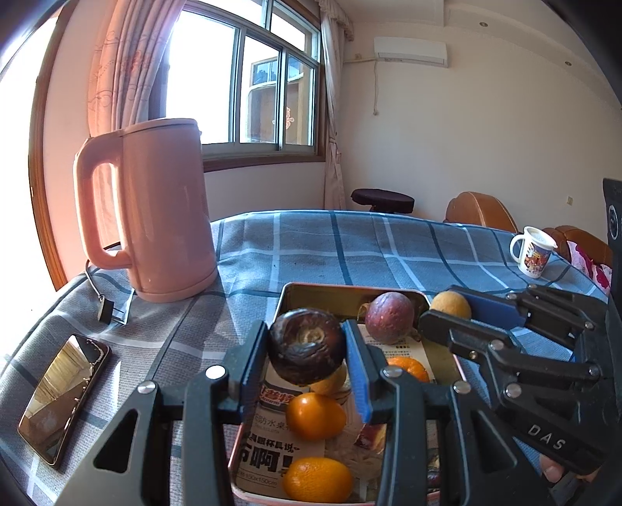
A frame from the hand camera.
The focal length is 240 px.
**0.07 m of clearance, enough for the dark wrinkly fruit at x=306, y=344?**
Yes.

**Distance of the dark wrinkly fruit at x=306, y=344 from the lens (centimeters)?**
10.6 cm.

